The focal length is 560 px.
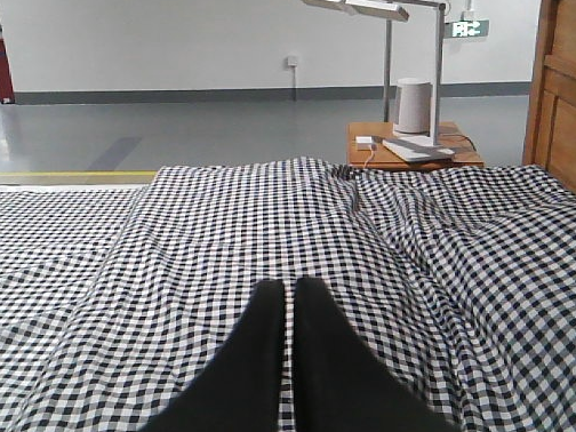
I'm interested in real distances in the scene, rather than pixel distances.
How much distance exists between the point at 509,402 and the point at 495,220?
0.36 meters

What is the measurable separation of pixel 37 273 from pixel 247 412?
1.17 meters

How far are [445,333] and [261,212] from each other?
18.00 inches

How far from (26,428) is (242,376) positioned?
26.07 inches

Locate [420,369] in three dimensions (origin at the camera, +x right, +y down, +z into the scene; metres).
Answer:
(0.170, 0.197, 0.745)

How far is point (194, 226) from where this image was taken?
1131 mm

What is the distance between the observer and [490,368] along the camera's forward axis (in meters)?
0.76

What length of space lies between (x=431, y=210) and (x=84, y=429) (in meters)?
0.81

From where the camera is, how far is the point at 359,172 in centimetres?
151.0

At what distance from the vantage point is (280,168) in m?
1.39

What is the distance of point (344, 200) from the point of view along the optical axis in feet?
3.96

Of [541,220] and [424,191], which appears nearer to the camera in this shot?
[541,220]

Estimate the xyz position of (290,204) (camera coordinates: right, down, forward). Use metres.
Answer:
(0.007, -0.025, 1.173)

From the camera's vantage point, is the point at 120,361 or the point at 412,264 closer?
the point at 120,361

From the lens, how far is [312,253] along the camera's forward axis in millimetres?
977

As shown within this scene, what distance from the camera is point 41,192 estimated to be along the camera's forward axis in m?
1.56

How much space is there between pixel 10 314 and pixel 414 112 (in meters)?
1.37

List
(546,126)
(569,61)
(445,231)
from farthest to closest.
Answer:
(546,126)
(569,61)
(445,231)

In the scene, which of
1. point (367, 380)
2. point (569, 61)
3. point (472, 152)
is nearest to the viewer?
point (367, 380)

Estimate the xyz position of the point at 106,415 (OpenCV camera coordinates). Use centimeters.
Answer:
(-19.9, 21.9, 64.3)

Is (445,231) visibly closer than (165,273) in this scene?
No

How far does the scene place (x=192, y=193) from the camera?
130.8cm

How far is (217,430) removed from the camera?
0.221 feet
